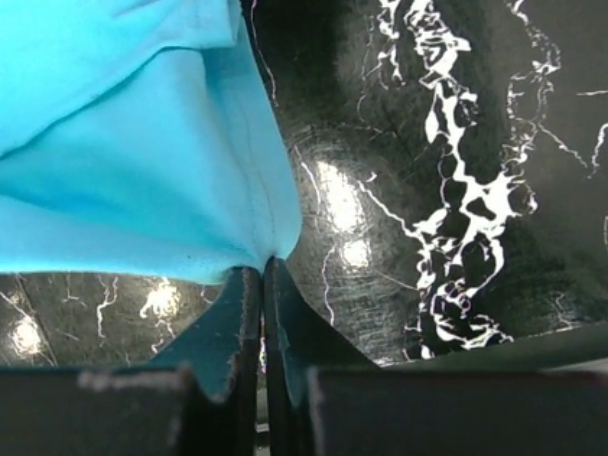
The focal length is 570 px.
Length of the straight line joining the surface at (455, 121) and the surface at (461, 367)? 15.3 cm
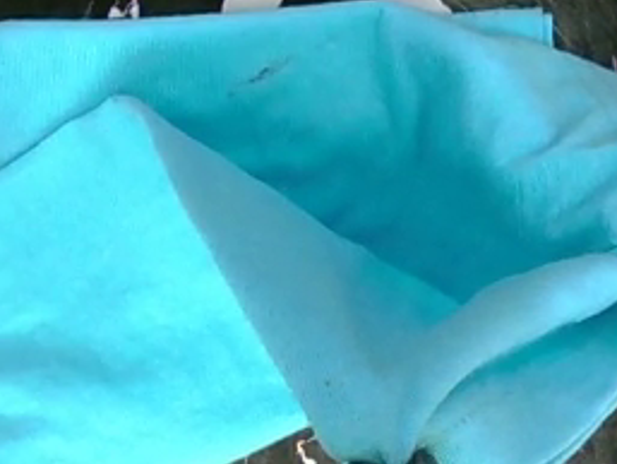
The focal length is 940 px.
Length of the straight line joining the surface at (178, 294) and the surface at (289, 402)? 4.5 cm
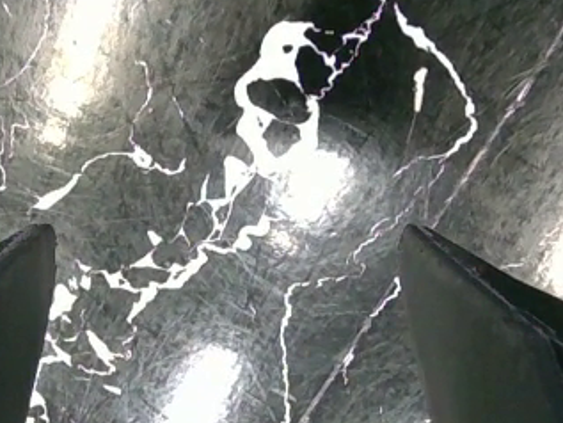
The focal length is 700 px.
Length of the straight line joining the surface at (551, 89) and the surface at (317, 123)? 5.7 cm
